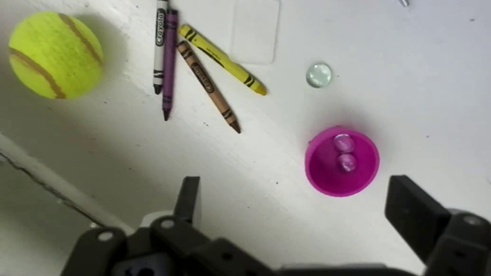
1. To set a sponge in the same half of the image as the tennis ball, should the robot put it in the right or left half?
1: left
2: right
1
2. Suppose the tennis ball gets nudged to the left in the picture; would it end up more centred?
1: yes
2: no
2
